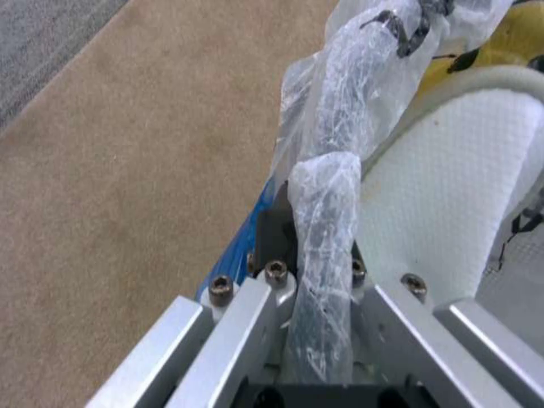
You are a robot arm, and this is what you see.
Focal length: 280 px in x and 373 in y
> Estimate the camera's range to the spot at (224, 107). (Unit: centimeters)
That's 51.6 centimeters.
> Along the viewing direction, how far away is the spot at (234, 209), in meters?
Somewhere near 0.451 meters.
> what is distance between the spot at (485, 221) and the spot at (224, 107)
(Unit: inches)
Just about 17.8 inches.
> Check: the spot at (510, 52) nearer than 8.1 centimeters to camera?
No
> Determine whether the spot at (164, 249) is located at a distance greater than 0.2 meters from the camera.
Yes
